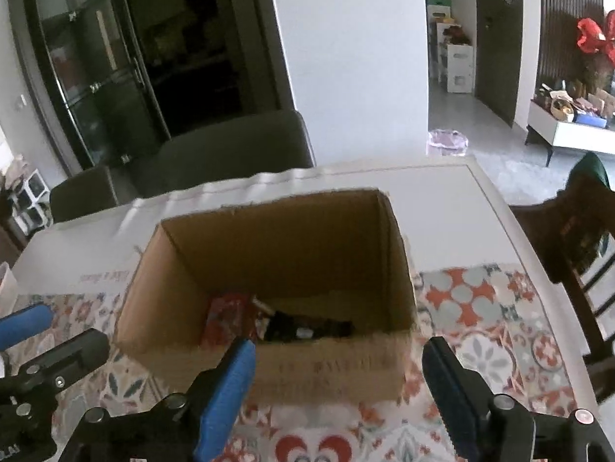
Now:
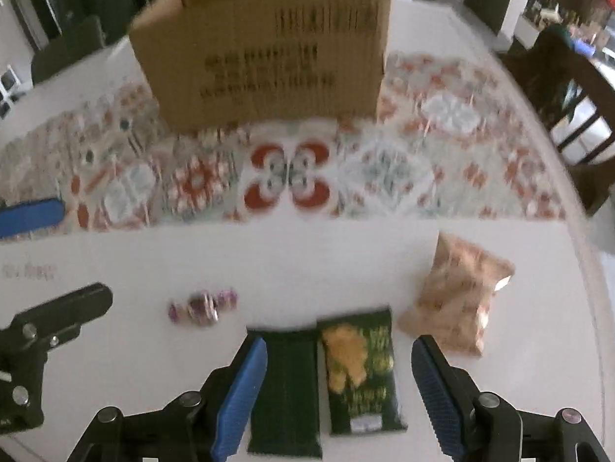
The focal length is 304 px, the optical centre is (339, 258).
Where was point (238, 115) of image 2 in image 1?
[258, 401]
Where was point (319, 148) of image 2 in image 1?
[341, 447]
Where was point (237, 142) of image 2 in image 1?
[258, 424]
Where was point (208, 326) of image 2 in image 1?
out of view
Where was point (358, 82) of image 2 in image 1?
[378, 390]
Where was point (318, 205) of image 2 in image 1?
out of view
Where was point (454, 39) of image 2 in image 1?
[484, 220]
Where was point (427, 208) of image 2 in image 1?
out of view
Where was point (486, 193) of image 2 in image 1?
out of view
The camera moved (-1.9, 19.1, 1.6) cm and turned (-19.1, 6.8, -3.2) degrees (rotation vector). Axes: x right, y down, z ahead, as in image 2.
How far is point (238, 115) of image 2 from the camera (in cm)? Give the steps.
Match in image 1: (258, 401)
Lens distortion: too large to triangulate
Depth ≈ 27.6 cm
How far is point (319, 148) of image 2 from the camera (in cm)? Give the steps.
Match in image 1: (341, 447)
Lens distortion: too large to triangulate
Depth ≈ 27.7 cm
